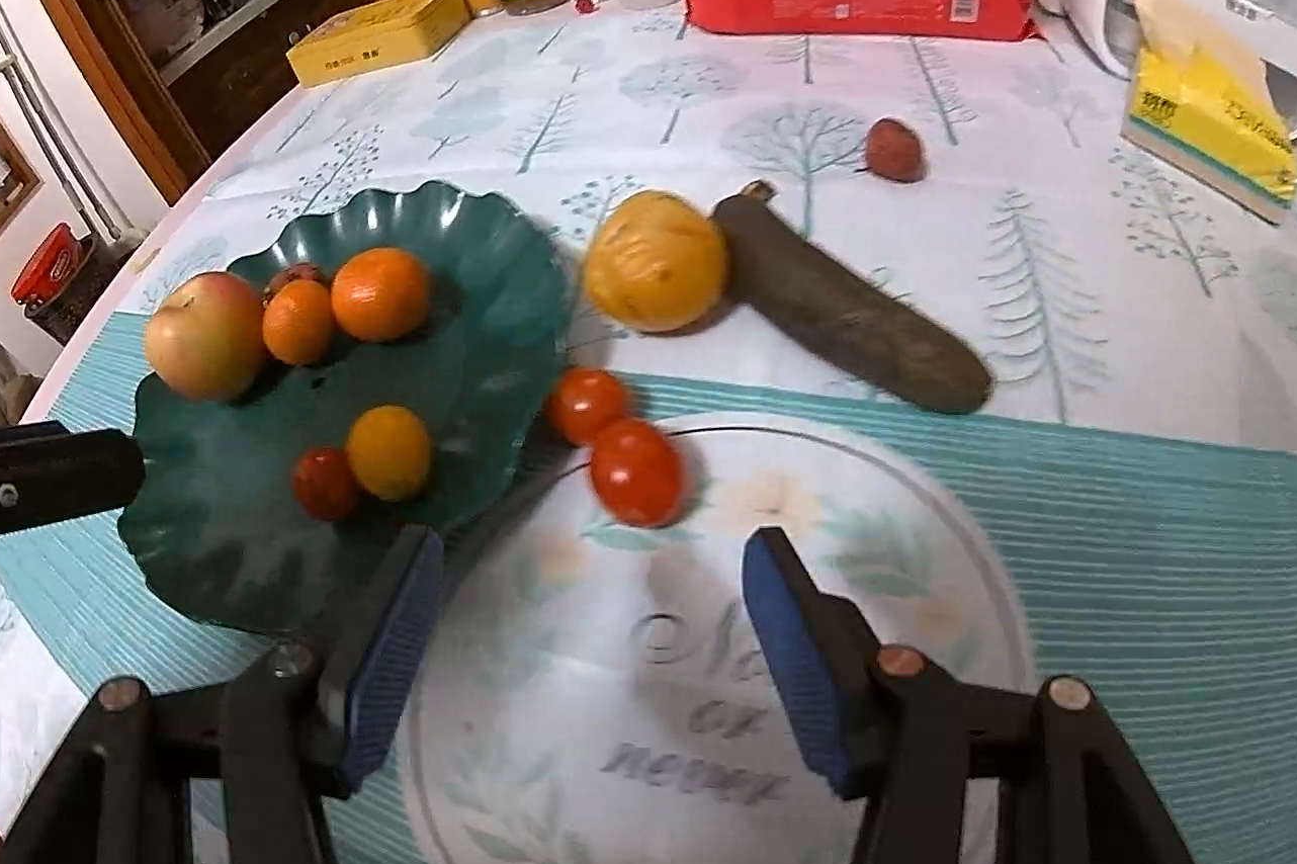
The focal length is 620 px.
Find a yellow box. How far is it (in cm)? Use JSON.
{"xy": [401, 29], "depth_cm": 50.3}
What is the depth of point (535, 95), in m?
0.411
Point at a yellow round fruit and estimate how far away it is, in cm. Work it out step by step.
Pixel: (654, 267)
Edges: (601, 227), (713, 305)
Span in the image = √((713 - 601)² + (305 - 227)²) = 136 px
True span ≈ 5.2 cm
Depth = focal length · true span / span in the image = 620 · 5.2 / 136 = 23.7 cm
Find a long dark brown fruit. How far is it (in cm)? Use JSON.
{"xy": [783, 276], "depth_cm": 21.8}
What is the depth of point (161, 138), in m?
0.977
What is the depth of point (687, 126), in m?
0.343
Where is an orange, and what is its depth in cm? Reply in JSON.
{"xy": [384, 289], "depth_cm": 25.1}
